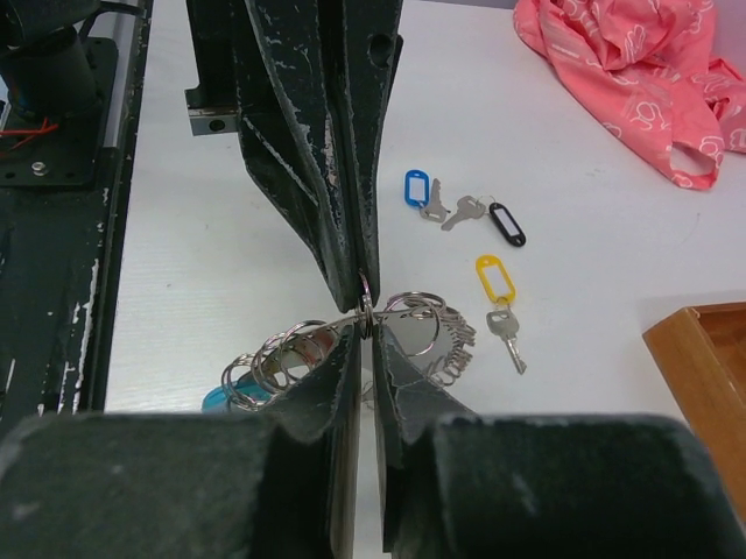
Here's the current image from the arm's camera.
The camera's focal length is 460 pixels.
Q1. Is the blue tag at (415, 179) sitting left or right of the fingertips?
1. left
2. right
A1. 2

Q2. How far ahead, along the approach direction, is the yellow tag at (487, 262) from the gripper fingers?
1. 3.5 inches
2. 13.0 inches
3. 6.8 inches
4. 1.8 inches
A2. 3

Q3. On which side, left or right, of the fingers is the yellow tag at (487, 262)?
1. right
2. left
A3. 1

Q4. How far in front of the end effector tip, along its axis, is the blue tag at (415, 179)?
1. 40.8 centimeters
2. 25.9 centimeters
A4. 2

